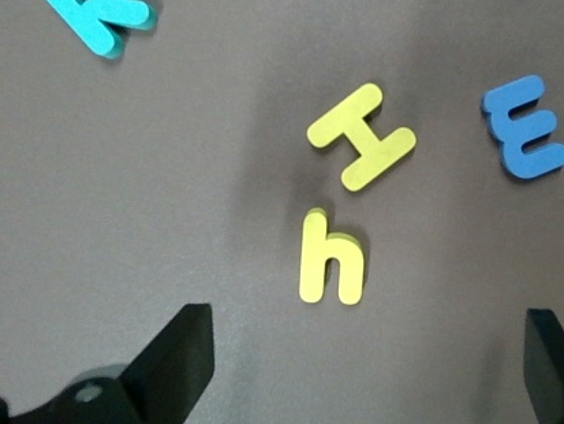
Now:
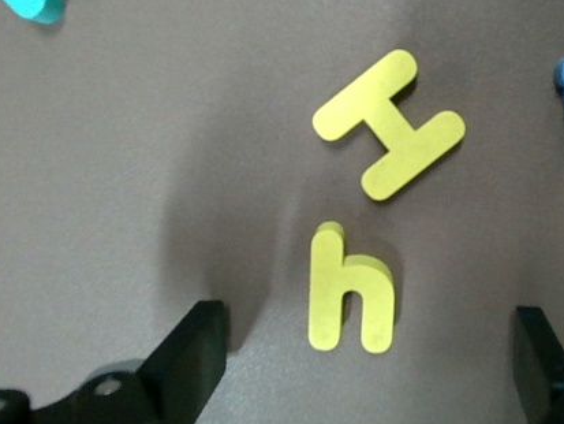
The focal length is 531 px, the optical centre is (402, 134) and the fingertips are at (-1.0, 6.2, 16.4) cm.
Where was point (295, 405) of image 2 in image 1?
[287, 347]
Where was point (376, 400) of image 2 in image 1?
[349, 342]
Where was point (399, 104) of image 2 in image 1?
[369, 122]
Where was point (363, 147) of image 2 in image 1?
[343, 152]
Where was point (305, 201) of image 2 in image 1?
[299, 192]
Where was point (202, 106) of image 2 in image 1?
[224, 120]
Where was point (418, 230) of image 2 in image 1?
[382, 214]
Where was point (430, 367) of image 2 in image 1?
[391, 316]
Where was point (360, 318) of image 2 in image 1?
[338, 278]
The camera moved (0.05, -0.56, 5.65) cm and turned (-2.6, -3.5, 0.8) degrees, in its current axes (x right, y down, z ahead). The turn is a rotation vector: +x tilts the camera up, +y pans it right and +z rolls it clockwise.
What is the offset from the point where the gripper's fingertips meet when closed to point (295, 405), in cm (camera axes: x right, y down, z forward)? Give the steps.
Match in image 1: (287, 347)
Lens distortion: small
With the camera's turn undone = (287, 347) rotated by (2.6, 3.5, -0.8) degrees = (325, 319)
Disparity in y = 319 − 405 = -86 px
Pixels from centre = 319 − 134 = 185 px
Depth = (focal length × move down − pixels from centre × move ahead) / disparity = (531 × (-0.56) − 185 × 5.65) / (-86) = (-297.36 − 1045.25) / (-86) = -1342.61 / (-86) = 15.6 cm
Right of the camera = (x − centre x) × depth / focal length = (295 − 402) × 15.6 / 531 = -3.1 cm
Down from the camera = (y − centre y) × depth / focal length = (405 − 134) × 15.6 / 531 = 8.0 cm
Offset = (right, down, depth) − fingertips = (-3.1, 8.0, 15.6) − (-1.0, 6.2, 16.4) = (-2.1, 1.8, -0.8) cm
Between the fingers? maybe
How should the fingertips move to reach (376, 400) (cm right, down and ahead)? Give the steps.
Match in image 1: (349, 342)
Lens distortion: small
With the camera's turn undone = (349, 342) rotated by (2.6, 3.5, -0.8) degrees = (385, 314)
Disparity in y = 314 − 400 = -86 px
Pixels from centre = 314 − 134 = 180 px
Depth = (focal length × move down − pixels from centre × move ahead) / disparity = (531 × (-0.56) − 180 × 5.65) / (-86) = (-297.36 − 1017) / (-86) = -1314.36 / (-86) = 15.3 cm
Right of the camera = (x − centre x) × depth / focal length = (376 − 402) × 15.3 / 531 = -0.7 cm
Down from the camera = (y − centre y) × depth / focal length = (400 − 134) × 15.3 / 531 = 7.7 cm
Offset = (right, down, depth) − fingertips = (-0.7, 7.7, 15.3) − (-1.0, 6.2, 16.4) = (0.3, 1.5, -1.1) cm
Between the fingers? maybe
